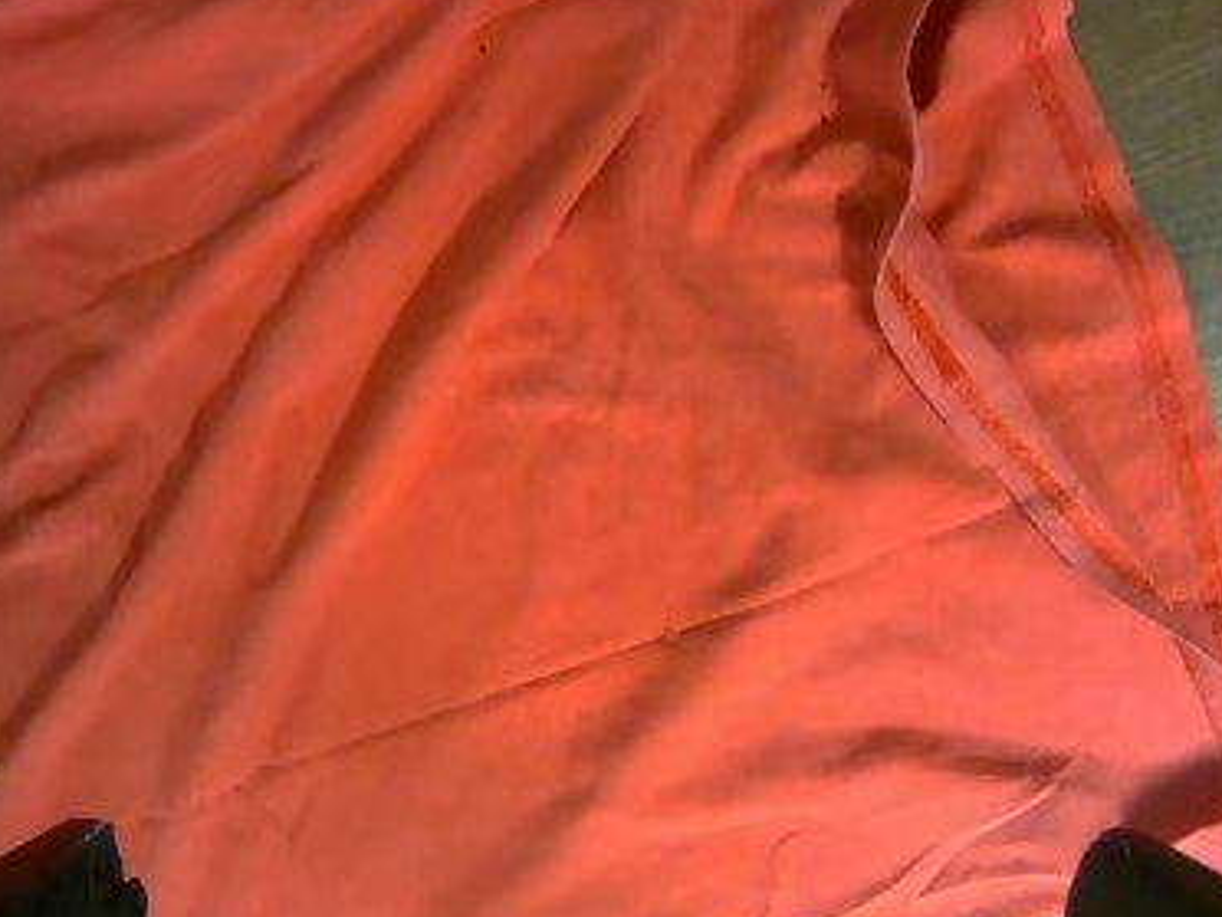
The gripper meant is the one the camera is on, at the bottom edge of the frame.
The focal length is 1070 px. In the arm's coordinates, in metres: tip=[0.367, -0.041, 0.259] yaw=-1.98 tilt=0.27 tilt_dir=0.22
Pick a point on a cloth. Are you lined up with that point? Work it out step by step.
Cloth: pixel (385, 415)
Where the gripper would land: (734, 434)
Error right in the picture: about -0.118 m
Error up in the picture: about 0.003 m
Picture right, in the arm's axes = (cos(yaw), sin(yaw)) = (cos(-1.98), sin(-1.98)) = (-0.398, -0.917)
Picture up, in the arm's axes = (-sin(yaw), cos(yaw)) = (0.917, -0.398)
Move = error right * picture right + error up * picture up = -0.118 * (-0.398, -0.917) + 0.003 * (0.917, -0.398) = (0.050, 0.107) m
New position = tip + move = (0.367, -0.041) + (0.050, 0.107) = (0.417, 0.066) m
Distance to move = sqrt(0.050^2 + 0.107^2) = 0.118 m
Lined up (within 0.02 m)? 0.118 >= 0.02, so no
